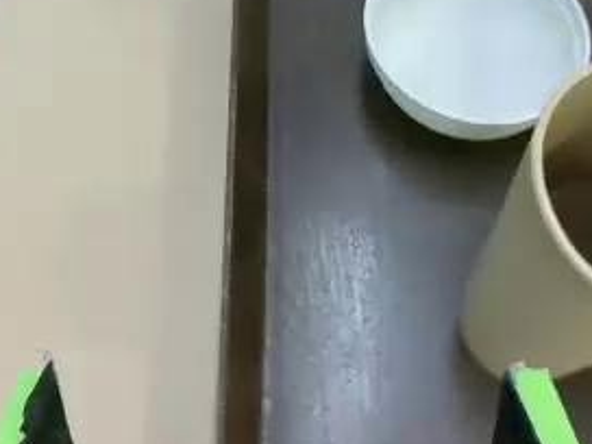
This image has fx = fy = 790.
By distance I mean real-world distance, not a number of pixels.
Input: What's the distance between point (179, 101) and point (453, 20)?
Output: 0.153 meters
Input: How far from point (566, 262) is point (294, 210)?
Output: 0.194 meters
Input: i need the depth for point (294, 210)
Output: 0.392 meters
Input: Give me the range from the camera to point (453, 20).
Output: 0.404 meters
